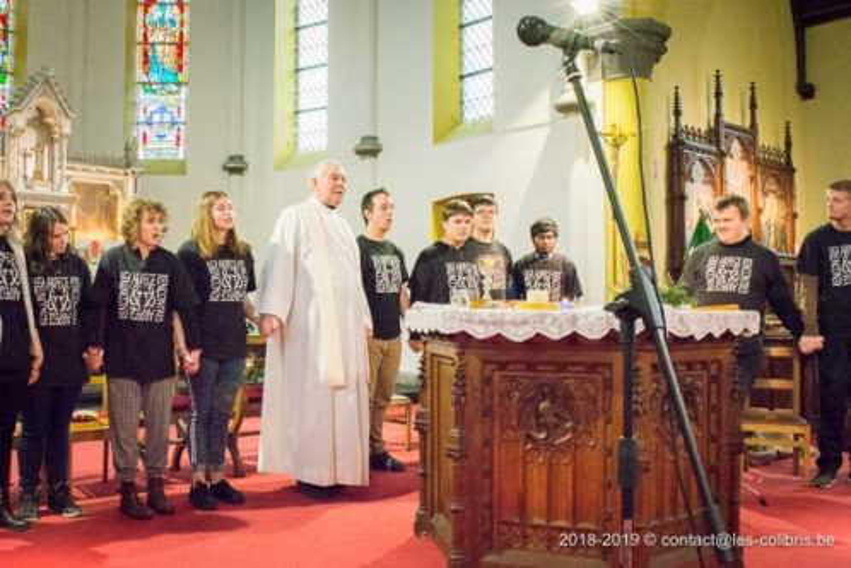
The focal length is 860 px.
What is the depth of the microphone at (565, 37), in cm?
236.1
